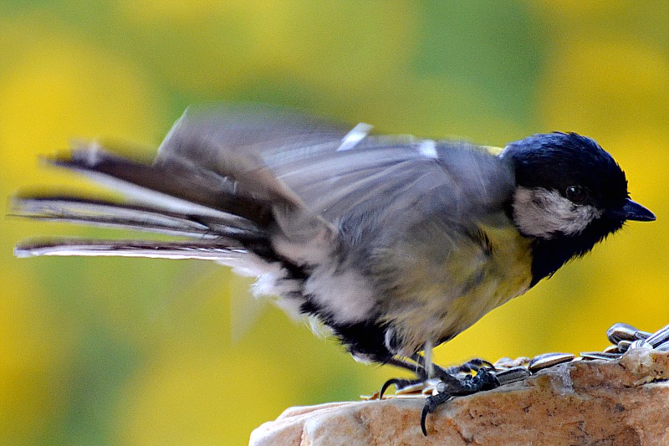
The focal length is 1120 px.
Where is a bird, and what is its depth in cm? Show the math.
Position in the image: (349, 220)
Endpoints: (17, 195), (650, 220)
Apparent size = √((650 - 17)² + (220 - 195)²) = 633 px
Physical size ≈ 13.5 cm
Depth = focal length · physical size / apparent size = 1120 · 13.5 / 633 = 23.9 cm
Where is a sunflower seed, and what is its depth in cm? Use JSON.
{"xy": [548, 361], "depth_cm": 24.0}
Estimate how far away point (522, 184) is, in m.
0.247
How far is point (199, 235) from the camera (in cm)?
23.8
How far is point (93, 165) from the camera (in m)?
0.209
